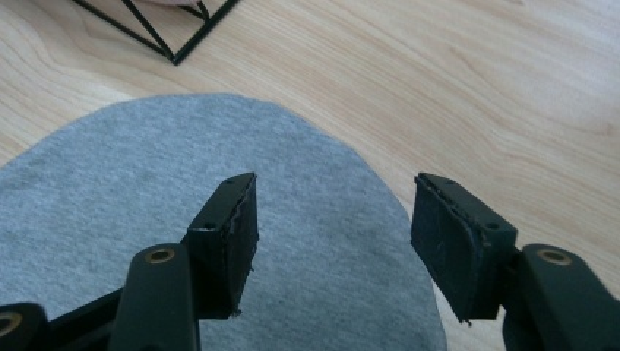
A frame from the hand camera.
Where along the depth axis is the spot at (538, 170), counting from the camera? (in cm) About 16.4 cm
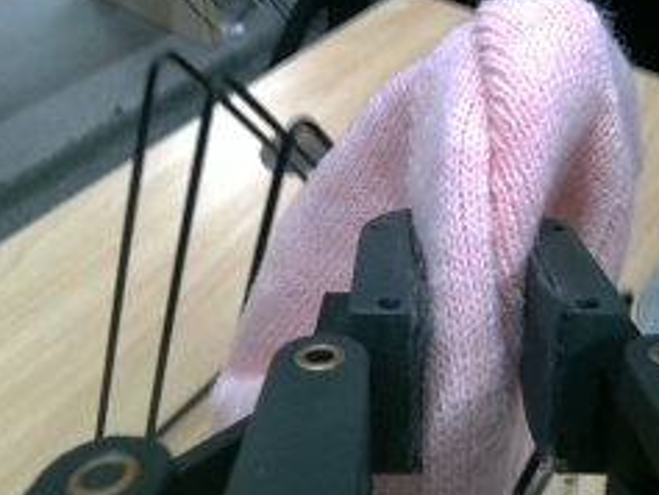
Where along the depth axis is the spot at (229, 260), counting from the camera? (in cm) About 37.0 cm
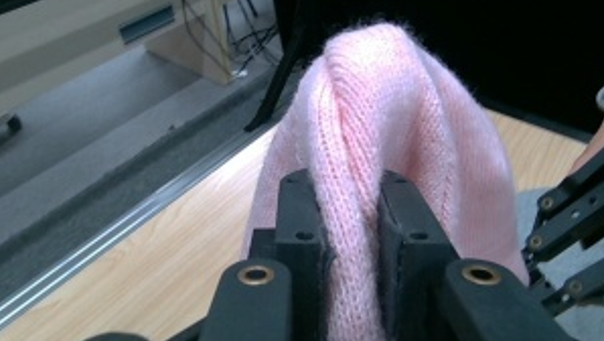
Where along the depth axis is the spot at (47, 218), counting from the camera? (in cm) About 135.5 cm
